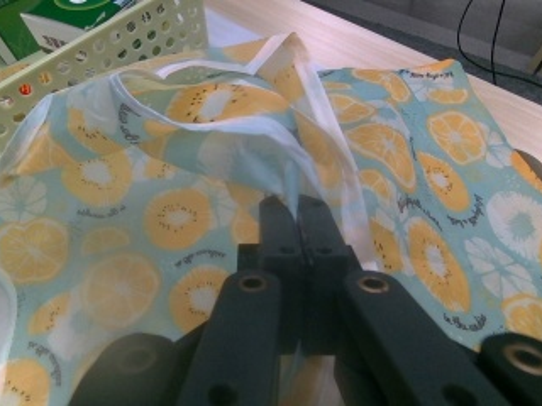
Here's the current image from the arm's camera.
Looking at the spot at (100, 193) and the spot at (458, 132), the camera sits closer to the spot at (100, 193).
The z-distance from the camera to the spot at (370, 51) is 38.6cm.
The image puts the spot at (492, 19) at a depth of 139.0cm.
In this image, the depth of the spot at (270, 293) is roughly 6.9cm.
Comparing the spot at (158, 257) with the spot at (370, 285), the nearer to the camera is the spot at (370, 285).
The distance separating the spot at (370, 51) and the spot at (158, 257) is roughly 32.2cm.
